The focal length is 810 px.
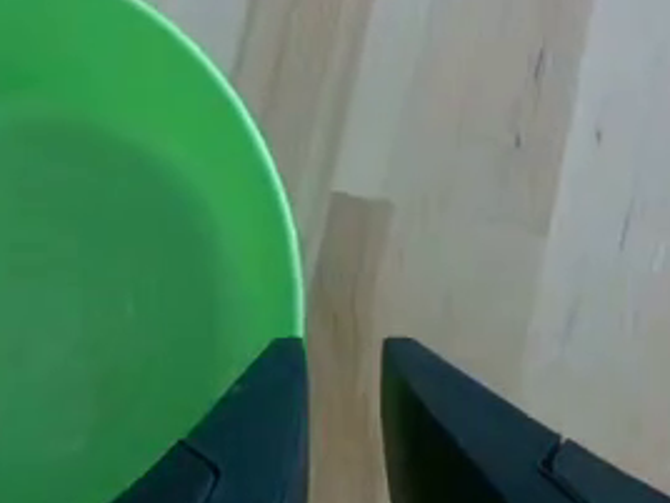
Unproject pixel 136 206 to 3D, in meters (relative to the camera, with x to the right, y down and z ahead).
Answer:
(-0.039, -0.009, 0.157)

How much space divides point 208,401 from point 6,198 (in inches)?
2.21

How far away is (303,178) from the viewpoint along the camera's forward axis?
0.542 ft

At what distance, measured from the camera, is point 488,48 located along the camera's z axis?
16.6cm

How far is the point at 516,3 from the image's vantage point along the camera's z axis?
0.17 m

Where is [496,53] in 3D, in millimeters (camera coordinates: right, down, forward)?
(32, -40, 166)

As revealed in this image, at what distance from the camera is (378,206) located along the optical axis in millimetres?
164

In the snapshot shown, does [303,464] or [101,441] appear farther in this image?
[101,441]

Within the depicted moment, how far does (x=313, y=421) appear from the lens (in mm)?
161

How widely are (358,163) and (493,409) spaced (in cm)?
8.9

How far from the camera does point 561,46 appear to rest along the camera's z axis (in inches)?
6.54

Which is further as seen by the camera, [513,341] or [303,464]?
[513,341]

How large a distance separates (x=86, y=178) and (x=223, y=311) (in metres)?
0.04

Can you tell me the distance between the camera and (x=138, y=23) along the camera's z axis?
0.427ft

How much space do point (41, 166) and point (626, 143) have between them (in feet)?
0.38

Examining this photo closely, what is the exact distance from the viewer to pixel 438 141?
165mm

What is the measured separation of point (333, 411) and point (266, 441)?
0.288 feet

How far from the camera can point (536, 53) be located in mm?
166

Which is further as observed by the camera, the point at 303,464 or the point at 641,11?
the point at 641,11

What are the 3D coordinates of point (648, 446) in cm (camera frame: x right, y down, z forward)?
(5.9, 3.7, 15.9)

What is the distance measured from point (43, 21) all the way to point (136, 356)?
6.4 centimetres
